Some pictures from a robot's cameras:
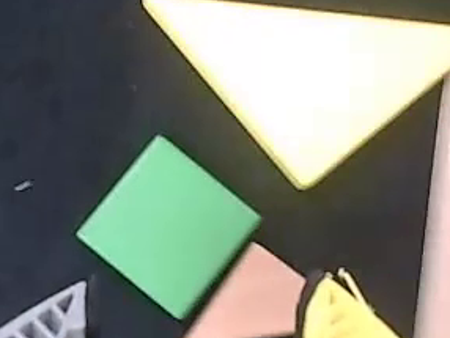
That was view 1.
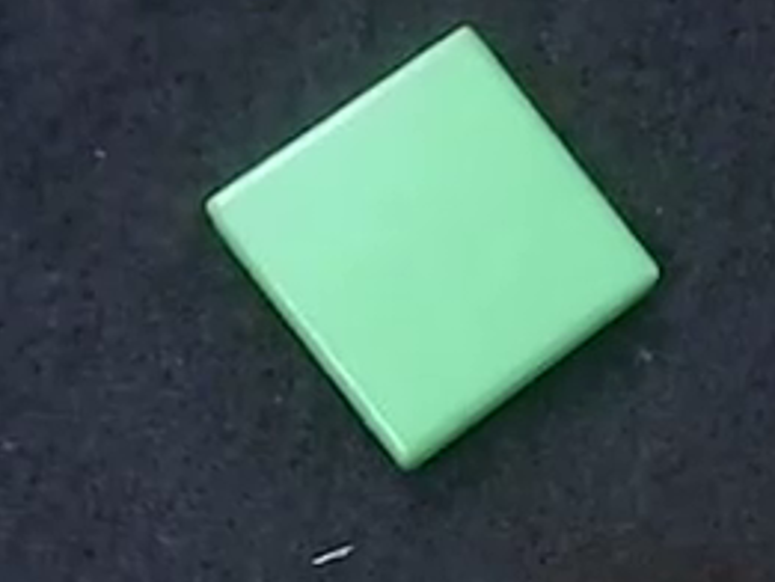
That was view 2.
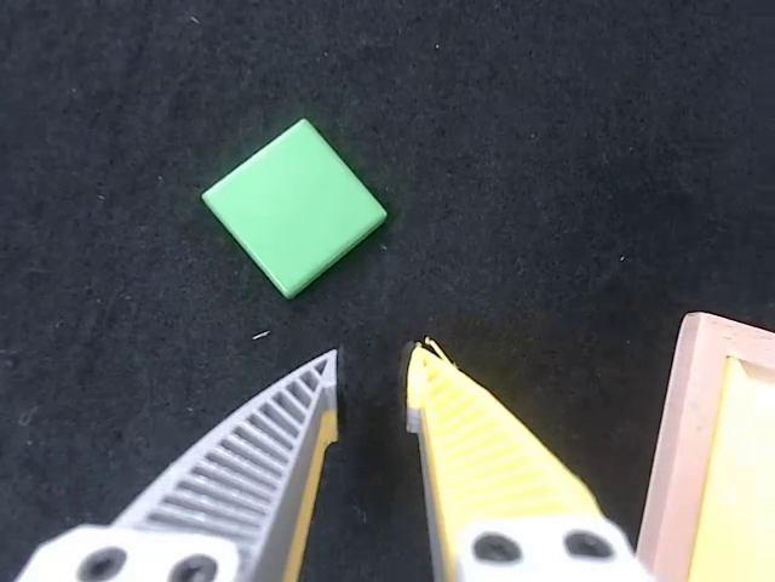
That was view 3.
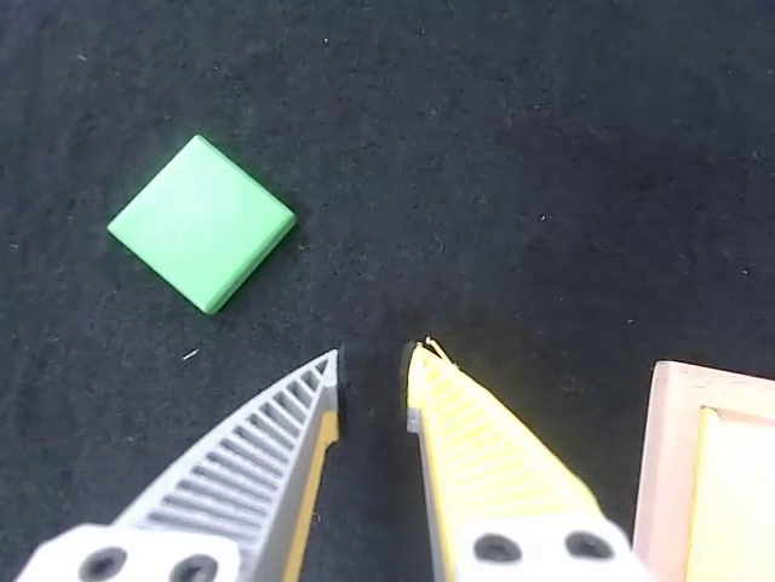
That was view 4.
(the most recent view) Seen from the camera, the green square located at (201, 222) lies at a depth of 140 mm.
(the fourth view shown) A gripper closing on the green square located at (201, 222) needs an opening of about 35 mm.
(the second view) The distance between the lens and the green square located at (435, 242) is 144 mm.
